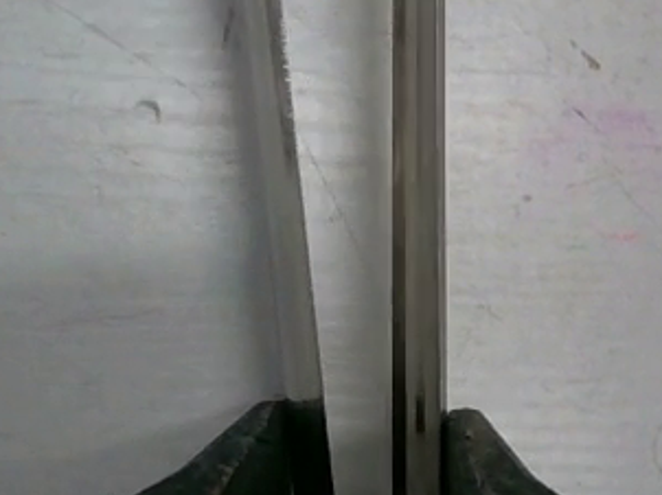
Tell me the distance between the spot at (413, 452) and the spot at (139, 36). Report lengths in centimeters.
Approximately 8.5 centimeters.
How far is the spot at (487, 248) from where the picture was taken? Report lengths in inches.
Close to 6.3 inches.
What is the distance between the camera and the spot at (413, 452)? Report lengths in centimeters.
About 15.3 centimeters from the camera.
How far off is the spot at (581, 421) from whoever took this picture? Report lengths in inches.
It's 6.4 inches away.
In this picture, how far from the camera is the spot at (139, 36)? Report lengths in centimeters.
It's about 14.8 centimeters away.
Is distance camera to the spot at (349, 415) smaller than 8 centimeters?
No
